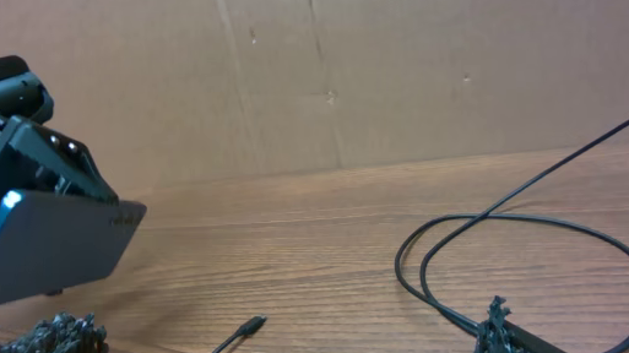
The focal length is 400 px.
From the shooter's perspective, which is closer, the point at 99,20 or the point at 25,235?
the point at 25,235

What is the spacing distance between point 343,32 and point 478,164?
26.4 centimetres

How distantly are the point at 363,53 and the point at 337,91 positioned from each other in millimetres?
66

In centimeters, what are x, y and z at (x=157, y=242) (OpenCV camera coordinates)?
(-22.6, 9.4, 55.4)

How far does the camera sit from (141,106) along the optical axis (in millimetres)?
704

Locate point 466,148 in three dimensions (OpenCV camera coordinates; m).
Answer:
(0.220, -0.040, 0.597)

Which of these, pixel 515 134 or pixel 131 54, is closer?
pixel 515 134

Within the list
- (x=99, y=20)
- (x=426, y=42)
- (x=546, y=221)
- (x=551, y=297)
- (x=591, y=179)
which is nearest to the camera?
(x=551, y=297)

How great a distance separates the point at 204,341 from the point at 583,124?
539 millimetres

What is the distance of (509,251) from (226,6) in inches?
19.68

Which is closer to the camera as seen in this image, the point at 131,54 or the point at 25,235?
the point at 25,235

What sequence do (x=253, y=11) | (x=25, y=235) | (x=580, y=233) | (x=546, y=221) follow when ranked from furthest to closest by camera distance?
(x=253, y=11) > (x=546, y=221) > (x=580, y=233) > (x=25, y=235)

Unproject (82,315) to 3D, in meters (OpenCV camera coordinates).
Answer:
(-0.264, 0.159, 0.428)

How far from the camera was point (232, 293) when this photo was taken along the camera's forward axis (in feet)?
1.36

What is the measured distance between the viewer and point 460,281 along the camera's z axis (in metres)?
0.37

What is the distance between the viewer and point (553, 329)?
30.2 cm

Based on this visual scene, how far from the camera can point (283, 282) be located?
41.5 cm

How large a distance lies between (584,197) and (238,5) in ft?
1.67

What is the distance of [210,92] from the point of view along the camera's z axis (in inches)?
26.01

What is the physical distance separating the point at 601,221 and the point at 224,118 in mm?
530

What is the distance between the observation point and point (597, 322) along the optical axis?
301mm

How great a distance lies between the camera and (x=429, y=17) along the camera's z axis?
0.54 m

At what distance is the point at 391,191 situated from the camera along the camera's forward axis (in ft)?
1.81
